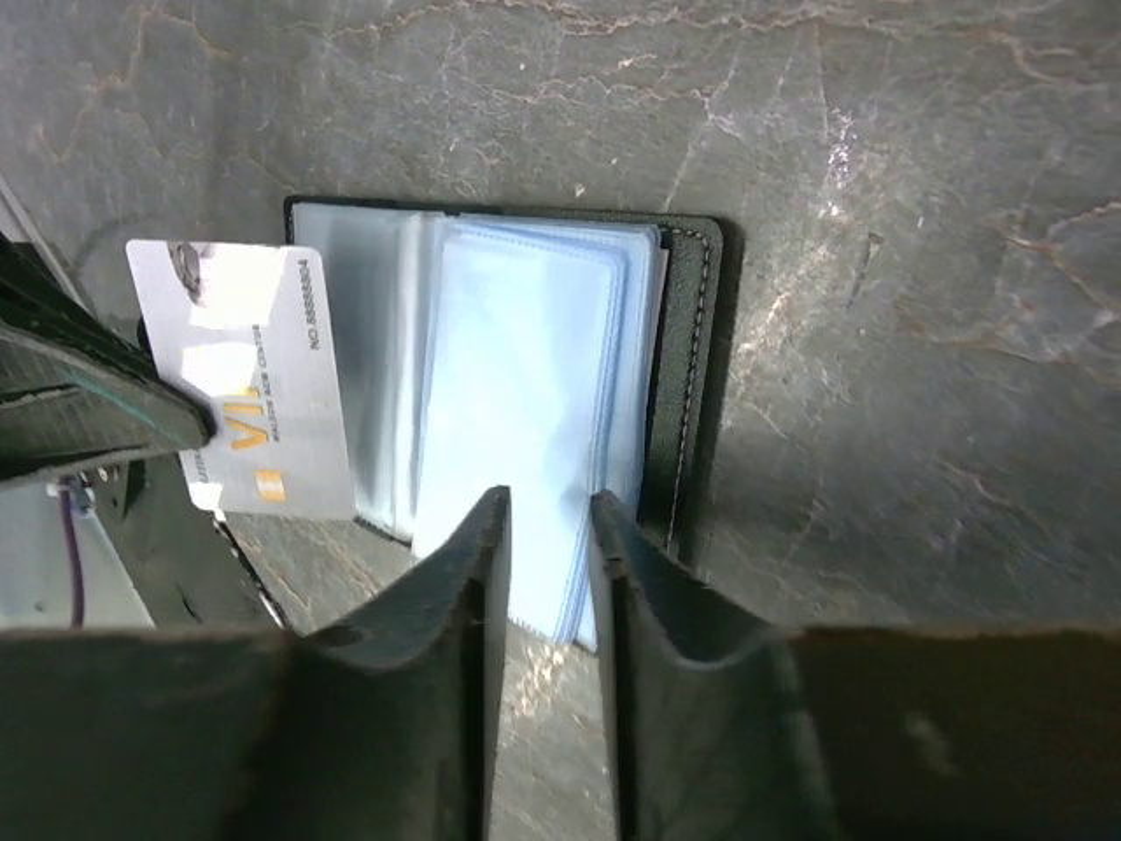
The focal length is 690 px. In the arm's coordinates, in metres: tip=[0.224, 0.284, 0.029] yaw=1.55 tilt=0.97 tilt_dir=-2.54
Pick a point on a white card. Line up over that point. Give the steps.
White card: pixel (263, 377)
Spot straight below the gripper: (579, 493)
Offset right in the image ≈ -0.094 m
Offset up in the image ≈ 0.024 m
Image right, in the arm's axes = (cos(yaw), sin(yaw)) = (cos(1.55), sin(1.55)) = (0.021, 1.000)
Image up, in the arm's axes = (-sin(yaw), cos(yaw)) = (-1.000, 0.021)
Move = offset right * image right + offset up * image up = -0.094 * (0.021, 1.000) + 0.024 * (-1.000, 0.021) = (-0.026, -0.093) m
Target = tip + move = (0.224, 0.284) + (-0.026, -0.093) = (0.198, 0.191) m
Length of the move = sqrt((-0.026)^2 + (-0.093)^2) = 0.097 m
Already lined up (within 0.02 m)? 0.097 >= 0.02, so no
